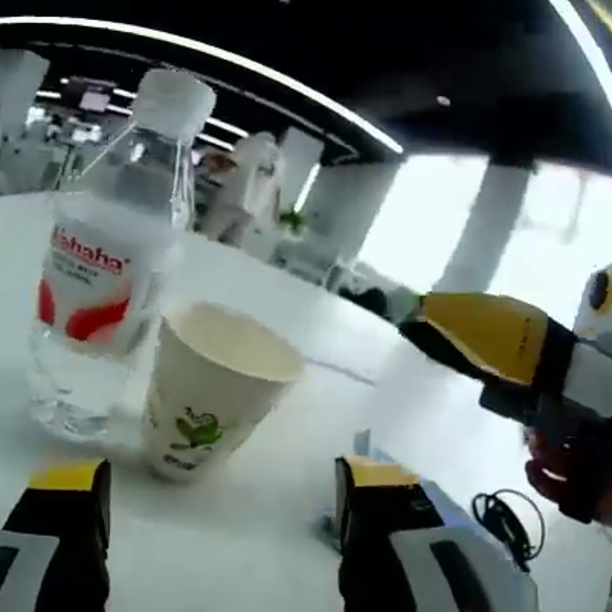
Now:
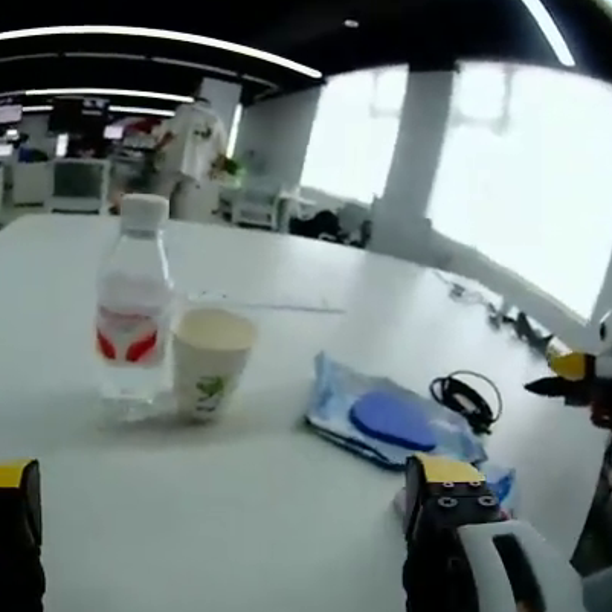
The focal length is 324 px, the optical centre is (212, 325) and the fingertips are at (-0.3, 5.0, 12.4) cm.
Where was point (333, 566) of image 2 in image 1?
out of view
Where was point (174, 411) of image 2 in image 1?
[135, 448]
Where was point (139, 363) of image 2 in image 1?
[92, 348]
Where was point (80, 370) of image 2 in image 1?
[20, 345]
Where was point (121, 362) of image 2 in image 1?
[62, 336]
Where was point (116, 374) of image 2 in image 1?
[54, 356]
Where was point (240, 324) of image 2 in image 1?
[271, 343]
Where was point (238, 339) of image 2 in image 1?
[264, 364]
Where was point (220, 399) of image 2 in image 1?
[207, 455]
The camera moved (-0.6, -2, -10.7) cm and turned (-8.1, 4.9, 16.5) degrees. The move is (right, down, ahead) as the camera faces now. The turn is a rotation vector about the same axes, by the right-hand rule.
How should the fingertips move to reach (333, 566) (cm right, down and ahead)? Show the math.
In image 1: out of view, so can't triangulate
Estimated depth ~ 16.3 cm
Right of the camera ~ 8.2 cm
Down from the camera ~ 16.4 cm
From the fingertips = (right, down, depth) - fingertips = (8.2, 16.4, 16.3) - (-0.3, 5.0, 12.4) = (8.5, 11.4, 3.9) cm
Between the fingers? no
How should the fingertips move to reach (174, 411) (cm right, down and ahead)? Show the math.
In image 1: (135, 448)
Lens distortion: small
Corrected for the turn = (135, 448) rotated by (8.1, -4.9, -16.5) degrees = (141, 420)
Disparity in x = 141 - 174 = -33 px
Pixels from centre = 141 - 212 = -71 px
Depth = (focal length * move right - pixels from centre * move ahead) / disparity = (324 * (-0.6) - (-71) * (-10.7)) / (-33) = (-194.4 - 759.7) / (-33) = -954.1 / (-33) = 28.9 cm
Right of the camera ~ -3.5 cm
Down from the camera ~ 7.9 cm
From the fingertips = (right, down, depth) - fingertips = (-3.5, 7.9, 28.9) - (-0.3, 5.0, 12.4) = (-3.2, 2.9, 16.5) cm
Between the fingers? no
